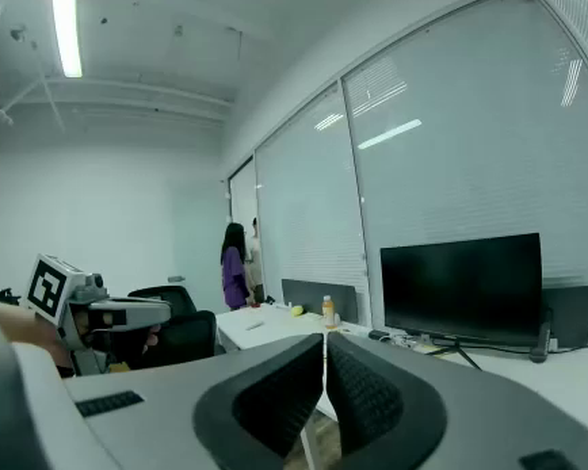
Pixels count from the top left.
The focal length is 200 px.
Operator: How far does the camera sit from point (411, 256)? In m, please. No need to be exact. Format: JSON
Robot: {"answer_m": 0.7}
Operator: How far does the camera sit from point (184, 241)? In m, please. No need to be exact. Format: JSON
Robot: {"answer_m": 2.8}
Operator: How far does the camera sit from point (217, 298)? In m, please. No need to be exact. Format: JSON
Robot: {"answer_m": 2.8}
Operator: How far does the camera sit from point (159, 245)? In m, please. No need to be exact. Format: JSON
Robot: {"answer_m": 2.6}
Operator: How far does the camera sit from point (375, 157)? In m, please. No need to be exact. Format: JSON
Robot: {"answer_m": 1.0}
